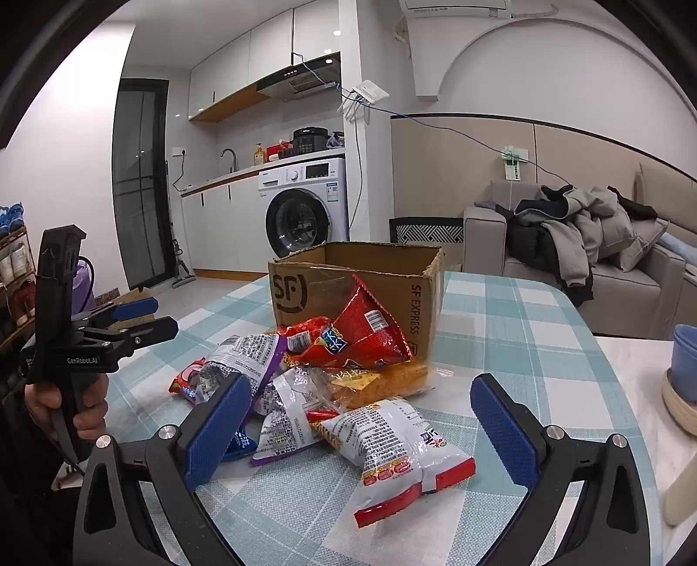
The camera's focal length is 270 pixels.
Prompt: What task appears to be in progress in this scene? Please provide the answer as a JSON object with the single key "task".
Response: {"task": "handling packaged snacks beside a cardboard box, possibly to pack or unpack them"}

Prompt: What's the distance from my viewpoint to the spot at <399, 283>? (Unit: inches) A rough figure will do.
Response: Approx. 11 inches

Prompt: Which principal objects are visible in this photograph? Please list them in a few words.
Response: Snack packets, cardboard box, grippers, table, washing machine, sofa, clothes

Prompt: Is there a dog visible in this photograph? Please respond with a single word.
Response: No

